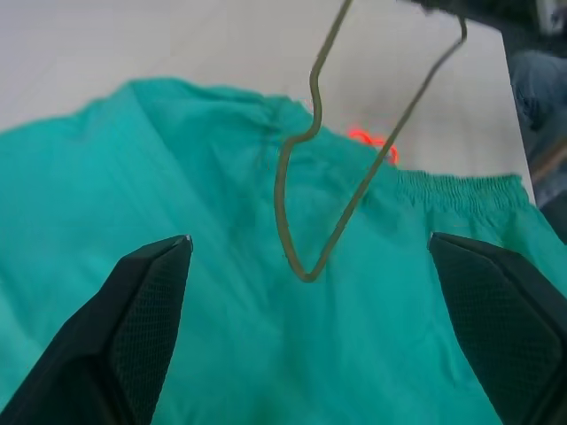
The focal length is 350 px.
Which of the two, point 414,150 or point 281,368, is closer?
point 281,368

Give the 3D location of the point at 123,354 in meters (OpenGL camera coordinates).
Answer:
(-0.028, -0.025, -0.062)

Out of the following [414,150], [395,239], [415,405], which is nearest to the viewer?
[415,405]

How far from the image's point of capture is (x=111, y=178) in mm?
222

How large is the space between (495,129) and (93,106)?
396 millimetres

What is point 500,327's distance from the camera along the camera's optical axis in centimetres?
7.2

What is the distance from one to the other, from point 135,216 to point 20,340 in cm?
8.2

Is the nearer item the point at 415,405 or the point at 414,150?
the point at 415,405

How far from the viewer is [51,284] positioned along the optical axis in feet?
0.60

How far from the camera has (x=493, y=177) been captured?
28.0cm

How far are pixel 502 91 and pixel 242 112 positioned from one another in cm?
35.3

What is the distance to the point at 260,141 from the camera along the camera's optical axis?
0.27m

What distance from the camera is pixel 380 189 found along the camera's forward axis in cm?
25.6

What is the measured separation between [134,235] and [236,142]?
106mm

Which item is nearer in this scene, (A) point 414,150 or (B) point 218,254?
(B) point 218,254

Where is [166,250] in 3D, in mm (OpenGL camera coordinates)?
(-29, -9, -88)

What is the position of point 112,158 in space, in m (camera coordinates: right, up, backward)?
(-0.112, 0.038, -0.230)

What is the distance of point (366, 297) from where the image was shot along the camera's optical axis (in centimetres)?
19.3

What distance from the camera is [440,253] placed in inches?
3.90

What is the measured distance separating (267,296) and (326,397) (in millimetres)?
57

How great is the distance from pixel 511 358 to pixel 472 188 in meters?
0.24

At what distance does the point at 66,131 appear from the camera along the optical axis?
0.25 metres

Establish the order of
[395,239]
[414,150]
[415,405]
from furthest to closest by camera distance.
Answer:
[414,150], [395,239], [415,405]
